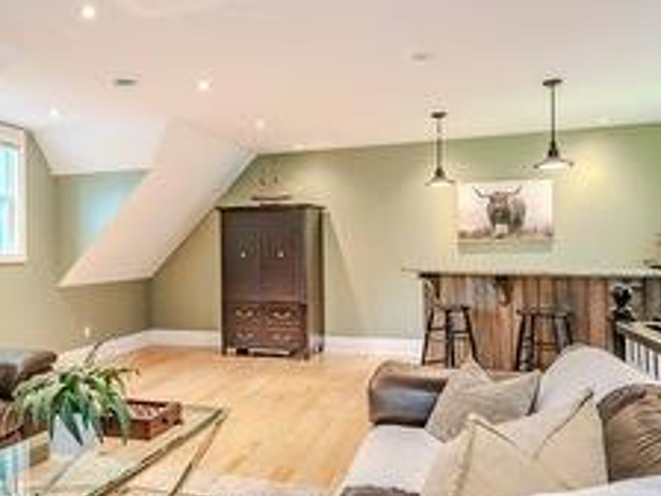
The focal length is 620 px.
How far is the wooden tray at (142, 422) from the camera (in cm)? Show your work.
Opposite edges: (107, 420), (180, 423)
Actual span ≈ 31.6 cm
Apparent span = √((180 - 107)² + (423 - 420)²) = 73 px
Depth = focal length × actual span / apparent span = 620 × 31.6 / 73 = 268.4 cm
